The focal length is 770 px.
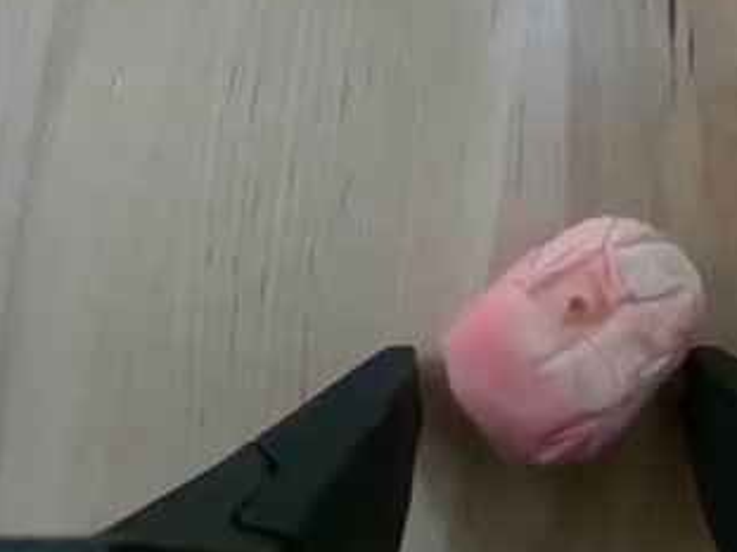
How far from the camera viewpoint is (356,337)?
0.359 ft

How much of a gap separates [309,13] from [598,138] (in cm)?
4.5

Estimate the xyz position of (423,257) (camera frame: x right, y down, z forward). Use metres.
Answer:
(0.008, -0.003, 0.109)

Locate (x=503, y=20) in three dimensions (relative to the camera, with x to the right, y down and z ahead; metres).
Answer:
(0.020, -0.037, 0.109)

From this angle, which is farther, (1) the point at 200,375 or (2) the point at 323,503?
(1) the point at 200,375

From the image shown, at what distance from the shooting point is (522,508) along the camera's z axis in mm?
106

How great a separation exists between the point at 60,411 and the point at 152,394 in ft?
0.042

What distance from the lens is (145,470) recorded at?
112 millimetres

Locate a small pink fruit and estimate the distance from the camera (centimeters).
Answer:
[574,335], 9.4 centimeters

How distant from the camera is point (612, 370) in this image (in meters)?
0.092

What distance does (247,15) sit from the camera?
113 millimetres

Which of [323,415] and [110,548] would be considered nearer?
[110,548]

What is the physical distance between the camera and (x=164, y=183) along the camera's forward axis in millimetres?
114

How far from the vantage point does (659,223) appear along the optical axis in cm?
10.5

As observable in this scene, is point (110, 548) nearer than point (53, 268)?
Yes

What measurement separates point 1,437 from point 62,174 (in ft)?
0.122

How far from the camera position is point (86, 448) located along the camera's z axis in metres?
0.113

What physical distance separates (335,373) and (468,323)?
2.0 cm
